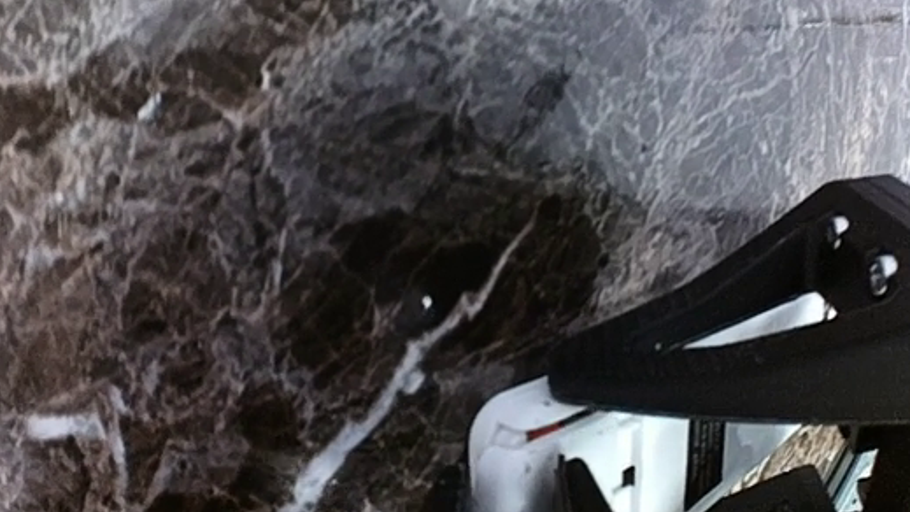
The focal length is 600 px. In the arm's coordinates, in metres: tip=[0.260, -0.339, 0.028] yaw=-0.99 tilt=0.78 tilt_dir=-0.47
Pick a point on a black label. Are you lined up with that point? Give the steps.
Black label: at (703, 435)
Spot straight below the gripper: (456, 450)
Gap right in the image ≈ 0.058 m
Gap up in the image ≈ -0.013 m (measured parallel to the ground, though from here the point appears above the landing spot)
Image right, in the arm's axes = (cos(yaw), sin(yaw)) = (cos(-0.99), sin(-0.99)) = (0.549, -0.836)
Image up, in the arm's axes = (-sin(yaw), cos(yaw)) = (0.836, 0.549)
Move = gap right · image right + gap up · image up = 0.058 · (0.549, -0.836) + (-0.013) · (0.836, 0.549) = (0.021, -0.056) m
Goal = tip + move = (0.260, -0.339) + (0.021, -0.056) = (0.281, -0.395) m
Length of the move = √(0.021² + (-0.056)²) = 0.060 m
Lined up (within 0.02 m)? 0.060 ≥ 0.02, so no
